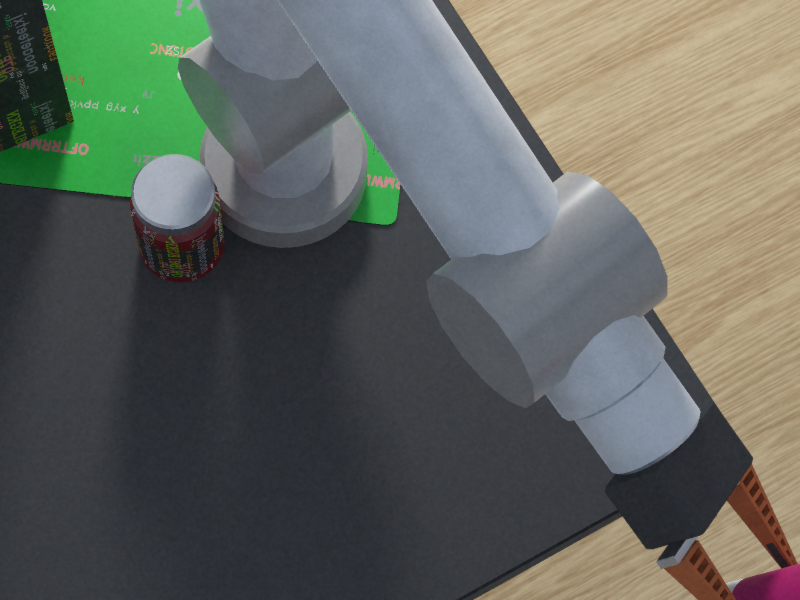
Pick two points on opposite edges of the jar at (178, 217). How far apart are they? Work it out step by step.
Actual span ≈ 6.3 cm
Edge pixels: (134, 227), (220, 208)
Span in the image = sqrt((220 - 134)^2 + (227 - 208)^2) = 88 px
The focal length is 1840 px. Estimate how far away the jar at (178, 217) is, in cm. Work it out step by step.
Depth = focal length * actual span / span in the image = 1840 * 6.3 / 88 = 131.7 cm
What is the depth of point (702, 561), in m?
1.097
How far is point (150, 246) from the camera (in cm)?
133.6
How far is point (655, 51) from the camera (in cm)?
238.6
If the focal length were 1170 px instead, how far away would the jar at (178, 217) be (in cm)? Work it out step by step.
Depth = focal length * actual span / span in the image = 1170 * 6.3 / 88 = 83.8 cm
